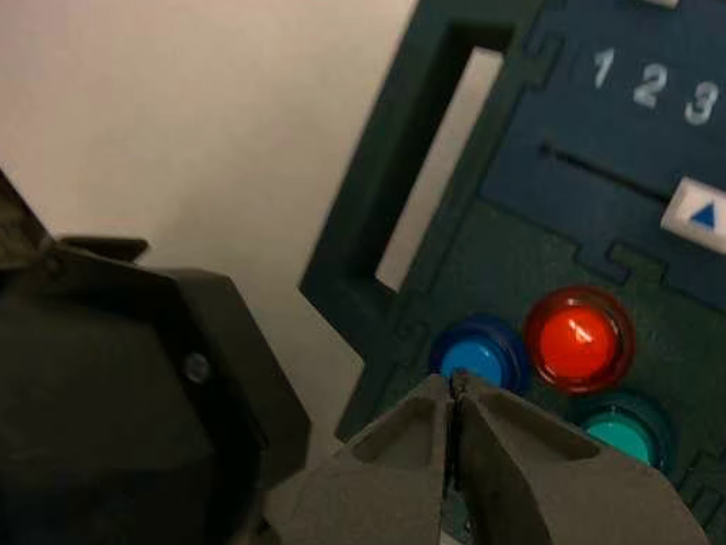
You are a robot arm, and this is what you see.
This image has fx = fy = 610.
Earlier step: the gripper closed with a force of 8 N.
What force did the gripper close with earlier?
The gripper closed with a force of 8 N.
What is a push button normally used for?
Pressing to trigger something
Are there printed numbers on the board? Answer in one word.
Yes
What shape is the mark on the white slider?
A triangle
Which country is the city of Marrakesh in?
Marrakesh is in Morocco.
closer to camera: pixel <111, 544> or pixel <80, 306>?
pixel <111, 544>
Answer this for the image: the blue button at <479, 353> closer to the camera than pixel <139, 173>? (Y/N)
Y
